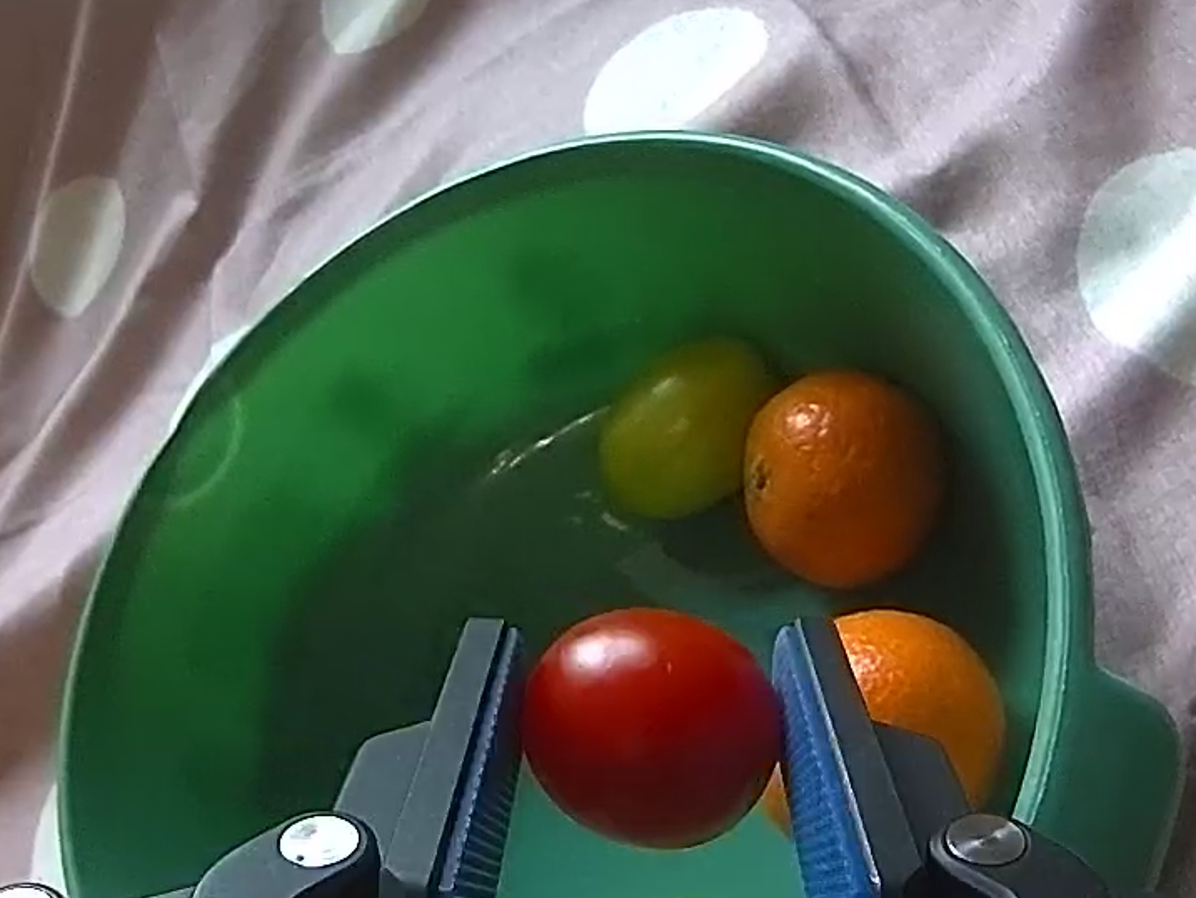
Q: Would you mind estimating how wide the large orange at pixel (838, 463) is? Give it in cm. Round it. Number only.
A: 4
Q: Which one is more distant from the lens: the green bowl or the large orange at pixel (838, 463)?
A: green bowl
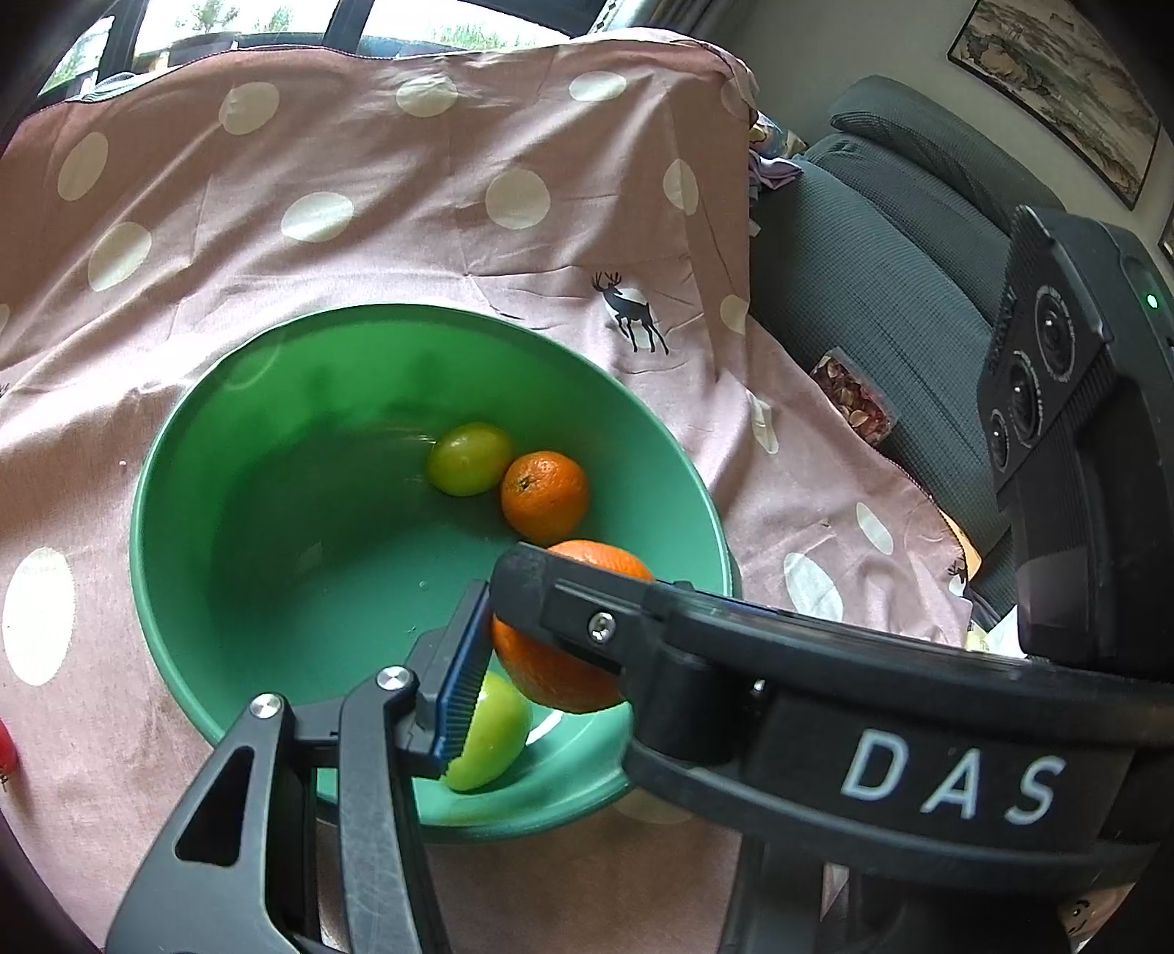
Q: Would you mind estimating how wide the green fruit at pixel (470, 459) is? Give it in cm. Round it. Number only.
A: 4
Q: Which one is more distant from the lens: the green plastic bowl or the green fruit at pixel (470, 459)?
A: green fruit
